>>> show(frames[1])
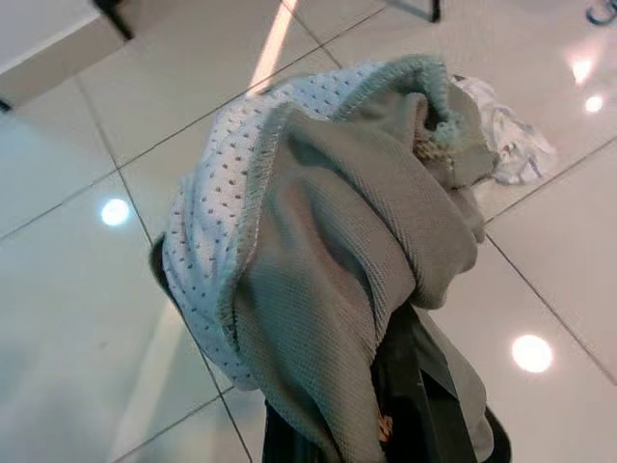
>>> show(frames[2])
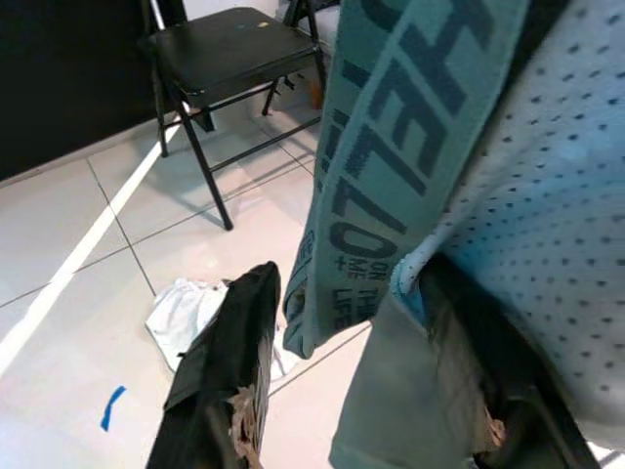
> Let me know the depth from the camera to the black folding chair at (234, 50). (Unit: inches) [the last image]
Approximately 36.7 inches.
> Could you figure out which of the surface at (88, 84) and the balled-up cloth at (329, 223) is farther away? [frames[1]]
The surface at (88, 84).
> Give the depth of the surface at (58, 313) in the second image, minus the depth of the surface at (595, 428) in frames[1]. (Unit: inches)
13.3 inches.
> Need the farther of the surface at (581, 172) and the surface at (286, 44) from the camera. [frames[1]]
The surface at (286, 44).
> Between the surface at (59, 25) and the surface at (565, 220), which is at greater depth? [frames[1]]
The surface at (59, 25).
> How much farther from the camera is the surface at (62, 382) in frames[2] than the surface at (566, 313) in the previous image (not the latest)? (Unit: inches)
6.9 inches.
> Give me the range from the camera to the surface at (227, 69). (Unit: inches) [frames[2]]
Approximately 34.6 inches.
